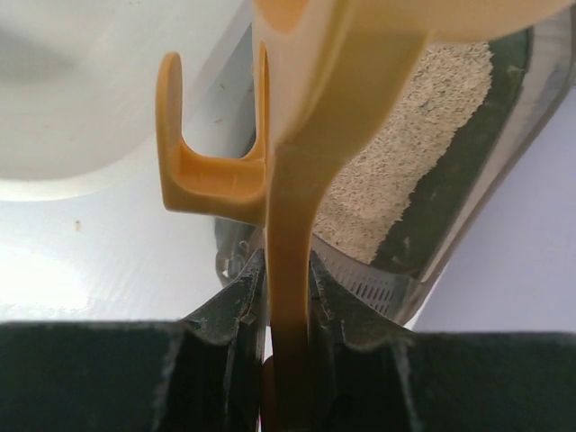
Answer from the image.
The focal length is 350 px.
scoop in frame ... Yep.
